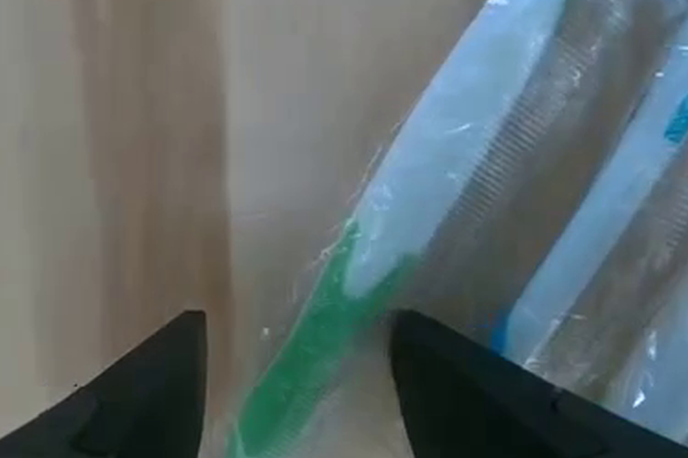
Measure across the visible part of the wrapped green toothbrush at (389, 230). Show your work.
Actual size ≈ 1.4 cm
Edges: (354, 208), (424, 251)
Size in pixels = √((424 - 354)² + (251 - 208)²) = 82 px
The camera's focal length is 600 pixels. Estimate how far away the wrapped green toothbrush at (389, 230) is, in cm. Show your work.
Depth = focal length × actual size / size in pixels = 600 × 1.4 / 82 = 10.2 cm
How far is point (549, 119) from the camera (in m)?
0.093
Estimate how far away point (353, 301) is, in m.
0.101
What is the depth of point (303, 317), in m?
0.105
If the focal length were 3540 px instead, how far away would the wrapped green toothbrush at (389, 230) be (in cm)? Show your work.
Depth = focal length × actual size / size in pixels = 3540 × 1.4 / 82 = 60.4 cm
